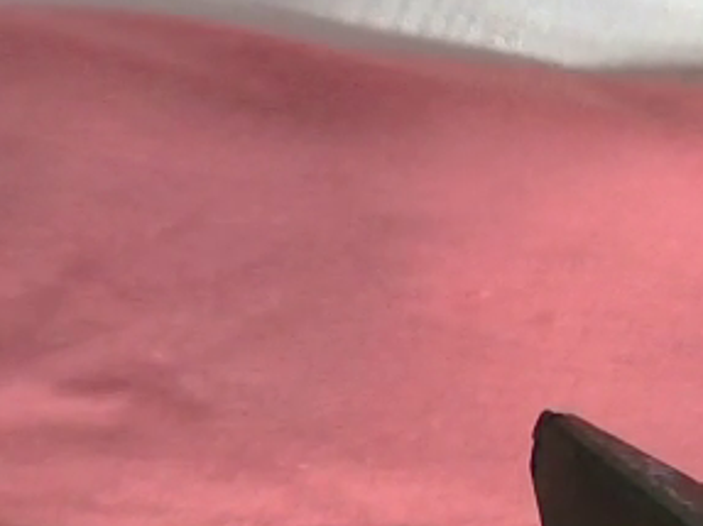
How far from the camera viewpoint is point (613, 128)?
192 mm

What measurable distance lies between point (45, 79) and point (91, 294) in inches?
1.59

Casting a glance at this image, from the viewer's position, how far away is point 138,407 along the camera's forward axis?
189mm

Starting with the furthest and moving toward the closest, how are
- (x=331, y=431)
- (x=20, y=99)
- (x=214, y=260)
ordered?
(x=331, y=431)
(x=214, y=260)
(x=20, y=99)

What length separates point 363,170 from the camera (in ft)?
0.597

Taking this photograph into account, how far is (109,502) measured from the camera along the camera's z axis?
0.643 feet

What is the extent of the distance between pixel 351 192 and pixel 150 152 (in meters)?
0.038

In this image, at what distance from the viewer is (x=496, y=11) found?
0.177 meters

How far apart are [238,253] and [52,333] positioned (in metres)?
0.038

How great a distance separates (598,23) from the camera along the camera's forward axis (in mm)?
183

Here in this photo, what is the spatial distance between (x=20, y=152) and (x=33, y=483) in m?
0.069

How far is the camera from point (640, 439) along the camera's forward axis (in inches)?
8.83

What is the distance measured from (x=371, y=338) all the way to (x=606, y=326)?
0.167 feet

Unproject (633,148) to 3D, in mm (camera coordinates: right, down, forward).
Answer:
(53, -22, 195)

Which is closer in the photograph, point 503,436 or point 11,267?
point 11,267

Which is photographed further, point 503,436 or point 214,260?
point 503,436

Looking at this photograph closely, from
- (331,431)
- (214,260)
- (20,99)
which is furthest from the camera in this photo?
(331,431)

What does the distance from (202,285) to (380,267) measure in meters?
0.035

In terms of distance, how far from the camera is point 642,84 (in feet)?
0.624

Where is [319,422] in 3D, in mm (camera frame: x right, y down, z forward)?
(-7, 33, 201)

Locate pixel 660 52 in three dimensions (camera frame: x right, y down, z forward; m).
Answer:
(0.056, -0.038, 0.188)

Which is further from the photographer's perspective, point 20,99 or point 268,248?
point 268,248

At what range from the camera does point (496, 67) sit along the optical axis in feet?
0.594
